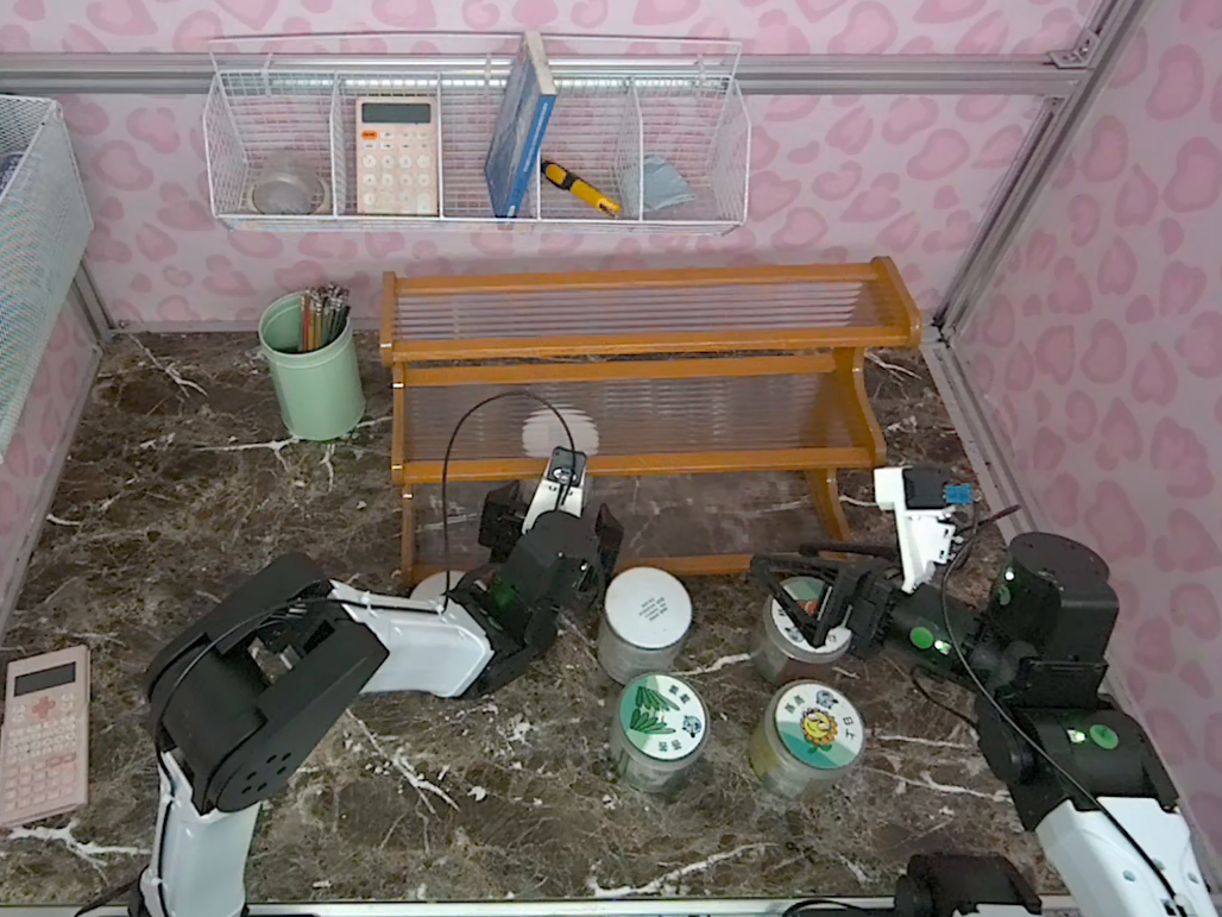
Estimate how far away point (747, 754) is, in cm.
86.2
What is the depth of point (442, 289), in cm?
87.3
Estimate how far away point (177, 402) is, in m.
1.157
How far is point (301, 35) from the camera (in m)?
0.958
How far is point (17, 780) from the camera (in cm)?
83.8
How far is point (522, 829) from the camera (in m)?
0.820
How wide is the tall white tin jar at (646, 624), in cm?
8.2
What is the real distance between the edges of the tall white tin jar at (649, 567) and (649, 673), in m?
0.100
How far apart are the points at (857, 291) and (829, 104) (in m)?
0.261
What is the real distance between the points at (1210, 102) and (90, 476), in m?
1.248
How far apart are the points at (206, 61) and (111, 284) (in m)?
0.412
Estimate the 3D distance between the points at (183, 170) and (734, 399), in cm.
74.7
